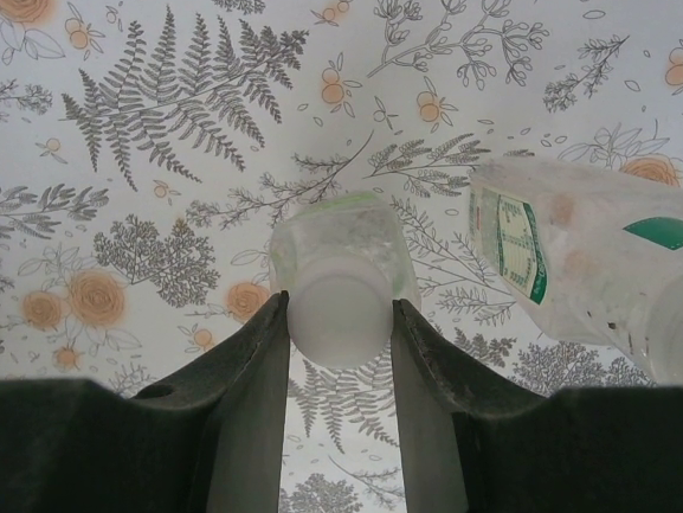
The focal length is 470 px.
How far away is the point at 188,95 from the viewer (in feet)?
0.92

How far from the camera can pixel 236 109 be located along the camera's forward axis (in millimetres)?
279

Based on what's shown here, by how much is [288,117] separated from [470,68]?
0.11 m

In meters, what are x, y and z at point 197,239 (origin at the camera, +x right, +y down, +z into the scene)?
(-0.094, -0.011, 0.303)

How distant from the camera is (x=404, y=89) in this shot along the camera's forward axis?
26.9cm

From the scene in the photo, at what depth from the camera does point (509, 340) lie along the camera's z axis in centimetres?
30.5

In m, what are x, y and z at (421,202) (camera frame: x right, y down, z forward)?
(0.050, -0.034, 0.285)

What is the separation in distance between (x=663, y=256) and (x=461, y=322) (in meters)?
0.20

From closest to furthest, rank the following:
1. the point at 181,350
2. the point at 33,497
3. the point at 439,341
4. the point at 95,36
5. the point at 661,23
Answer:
1. the point at 33,497
2. the point at 439,341
3. the point at 661,23
4. the point at 95,36
5. the point at 181,350

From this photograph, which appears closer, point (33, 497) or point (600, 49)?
point (33, 497)

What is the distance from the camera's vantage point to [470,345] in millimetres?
308

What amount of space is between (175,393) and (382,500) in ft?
1.06

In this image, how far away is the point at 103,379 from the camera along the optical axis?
337 mm

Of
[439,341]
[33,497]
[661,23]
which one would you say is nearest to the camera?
[33,497]

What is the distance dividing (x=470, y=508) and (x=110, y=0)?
12.40 inches

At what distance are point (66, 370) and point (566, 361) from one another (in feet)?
1.14

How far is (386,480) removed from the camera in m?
0.34

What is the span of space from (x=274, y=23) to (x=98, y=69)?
0.11 meters

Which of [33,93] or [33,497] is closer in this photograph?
[33,497]

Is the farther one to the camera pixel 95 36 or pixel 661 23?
pixel 95 36

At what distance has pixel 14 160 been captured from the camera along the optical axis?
0.981 ft

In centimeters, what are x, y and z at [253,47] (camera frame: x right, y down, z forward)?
(-5.1, -12.2, 26.9)

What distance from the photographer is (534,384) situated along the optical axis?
1.023ft
